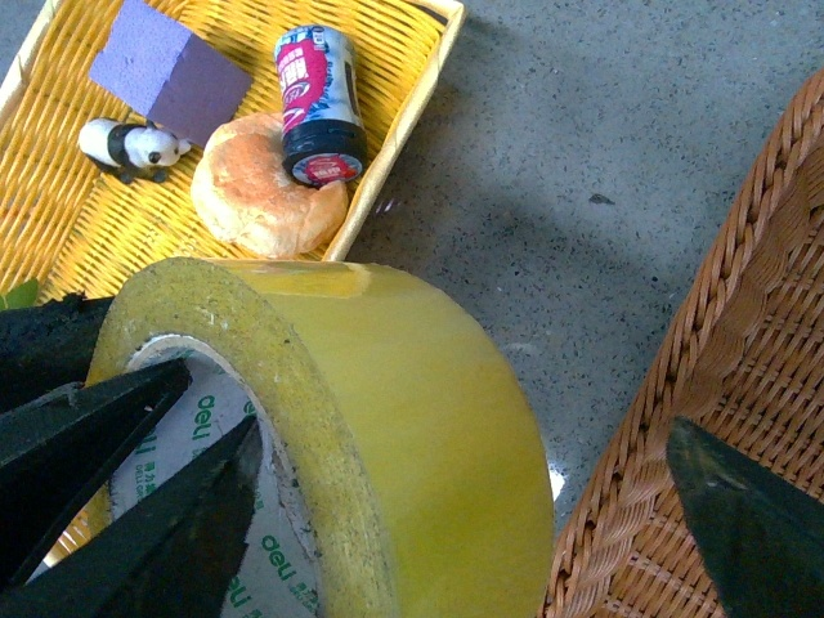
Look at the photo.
Is the purple block at (156,65) or the brown basket at (739,361) located farther from the gripper's fingertips?
A) the purple block
B) the brown basket
-> A)
If the robot picked up the brown basket at (739,361), would it need to carry it left or right to reach the tape?
A) right
B) left
-> B)
If someone slid the purple block at (156,65) over to the tape, would it travel up or down in the frame?
A) down
B) up
-> A)
Would carrying the tape to the purple block at (156,65) move it farther from the camera or closer to the camera?
A) closer
B) farther
-> B)
